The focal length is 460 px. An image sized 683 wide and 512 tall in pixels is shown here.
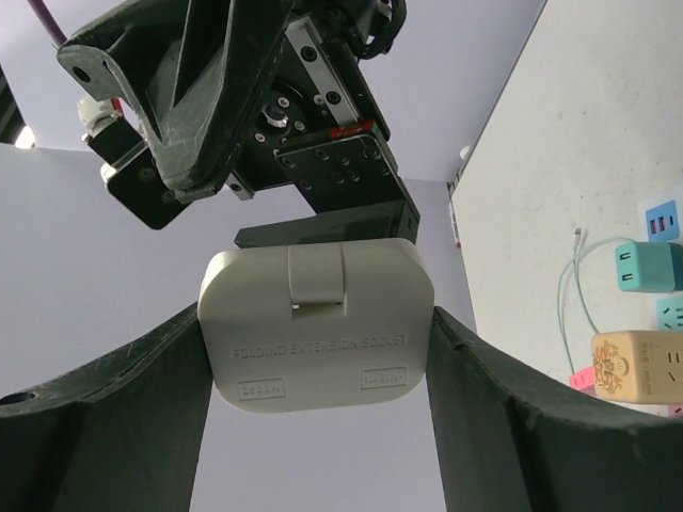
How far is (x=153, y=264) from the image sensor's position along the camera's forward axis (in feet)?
2.94

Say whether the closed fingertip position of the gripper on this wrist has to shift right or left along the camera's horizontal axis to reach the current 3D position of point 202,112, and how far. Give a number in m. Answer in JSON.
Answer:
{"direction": "left", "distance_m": 0.030}

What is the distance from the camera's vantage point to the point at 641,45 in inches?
19.27

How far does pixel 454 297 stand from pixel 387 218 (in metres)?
0.78

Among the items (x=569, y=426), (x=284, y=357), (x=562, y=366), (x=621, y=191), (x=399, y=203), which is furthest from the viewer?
(x=562, y=366)

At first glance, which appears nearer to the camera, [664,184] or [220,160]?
[220,160]

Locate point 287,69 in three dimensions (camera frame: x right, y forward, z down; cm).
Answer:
(-2.2, 19.2, -7.7)

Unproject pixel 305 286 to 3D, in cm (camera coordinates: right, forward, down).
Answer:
(-0.9, 11.5, 0.8)

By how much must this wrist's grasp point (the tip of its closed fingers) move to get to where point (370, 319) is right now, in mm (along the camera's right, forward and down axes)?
(14, -27, -2)

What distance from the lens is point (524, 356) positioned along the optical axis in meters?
0.69

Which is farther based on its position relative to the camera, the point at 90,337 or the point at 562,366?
the point at 90,337

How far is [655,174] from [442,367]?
461 mm

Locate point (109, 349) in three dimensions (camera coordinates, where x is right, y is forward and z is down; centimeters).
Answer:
(-40.7, 80.0, 16.4)

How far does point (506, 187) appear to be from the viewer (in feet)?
2.57

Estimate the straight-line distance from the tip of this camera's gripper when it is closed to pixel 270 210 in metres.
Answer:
0.87

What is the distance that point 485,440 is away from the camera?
83 mm

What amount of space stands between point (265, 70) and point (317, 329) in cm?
7.2

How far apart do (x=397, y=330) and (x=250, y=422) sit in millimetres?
691

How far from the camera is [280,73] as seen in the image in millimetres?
195

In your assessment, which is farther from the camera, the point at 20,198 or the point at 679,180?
the point at 20,198

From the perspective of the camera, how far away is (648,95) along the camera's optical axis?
47.5 centimetres

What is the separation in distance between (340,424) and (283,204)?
0.48 m

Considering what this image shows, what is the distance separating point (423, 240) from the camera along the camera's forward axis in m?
1.02

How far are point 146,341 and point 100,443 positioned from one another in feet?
0.12

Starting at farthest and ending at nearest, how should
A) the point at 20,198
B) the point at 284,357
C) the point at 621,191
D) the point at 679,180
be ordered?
the point at 20,198 → the point at 621,191 → the point at 679,180 → the point at 284,357

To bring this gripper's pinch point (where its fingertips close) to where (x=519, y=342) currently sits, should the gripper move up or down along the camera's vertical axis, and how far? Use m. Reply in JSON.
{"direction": "down", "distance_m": 0.115}

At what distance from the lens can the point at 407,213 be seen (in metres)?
0.20
